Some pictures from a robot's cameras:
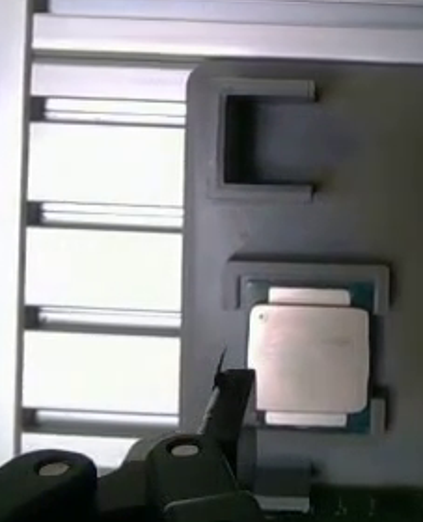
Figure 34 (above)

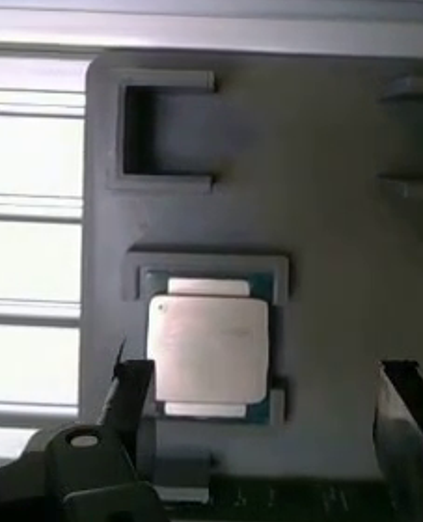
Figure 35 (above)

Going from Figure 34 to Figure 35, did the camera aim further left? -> no
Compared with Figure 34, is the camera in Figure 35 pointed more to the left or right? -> right
